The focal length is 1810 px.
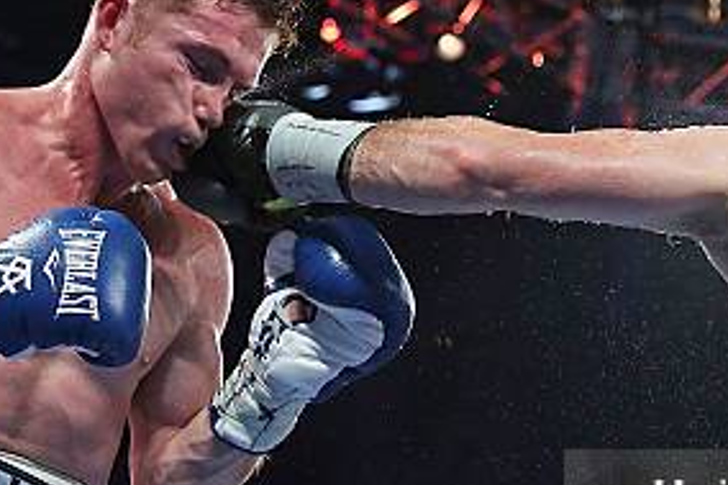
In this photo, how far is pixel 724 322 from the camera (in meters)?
5.80

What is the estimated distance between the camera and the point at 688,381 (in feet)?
20.5

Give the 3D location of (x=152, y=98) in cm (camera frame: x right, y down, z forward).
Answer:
(-29, -19, 248)

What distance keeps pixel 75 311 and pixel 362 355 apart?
19.0 inches

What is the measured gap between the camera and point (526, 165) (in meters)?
1.87

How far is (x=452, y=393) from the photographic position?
716 cm

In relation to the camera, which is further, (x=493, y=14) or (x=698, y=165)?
(x=493, y=14)

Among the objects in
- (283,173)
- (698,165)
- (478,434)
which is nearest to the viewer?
(698,165)

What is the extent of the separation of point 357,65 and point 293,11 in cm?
403

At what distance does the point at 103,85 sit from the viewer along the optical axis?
2527 mm

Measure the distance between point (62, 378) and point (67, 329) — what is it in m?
0.35

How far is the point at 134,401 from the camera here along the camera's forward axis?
254 centimetres

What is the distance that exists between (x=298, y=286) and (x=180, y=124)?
31cm

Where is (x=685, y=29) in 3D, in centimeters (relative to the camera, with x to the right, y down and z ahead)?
(105, -69, 594)

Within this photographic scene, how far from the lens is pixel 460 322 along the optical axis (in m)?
6.95

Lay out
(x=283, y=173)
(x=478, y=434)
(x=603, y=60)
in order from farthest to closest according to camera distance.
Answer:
(x=478, y=434) → (x=603, y=60) → (x=283, y=173)

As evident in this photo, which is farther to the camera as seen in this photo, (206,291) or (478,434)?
(478,434)

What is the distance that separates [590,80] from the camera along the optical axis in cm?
580

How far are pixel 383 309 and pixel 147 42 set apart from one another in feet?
1.76

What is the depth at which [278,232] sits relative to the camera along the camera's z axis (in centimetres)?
235

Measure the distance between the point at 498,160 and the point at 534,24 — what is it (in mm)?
4211

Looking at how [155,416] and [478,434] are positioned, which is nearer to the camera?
[155,416]

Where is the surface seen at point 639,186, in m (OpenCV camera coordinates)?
(0.27, -0.06, 1.79)
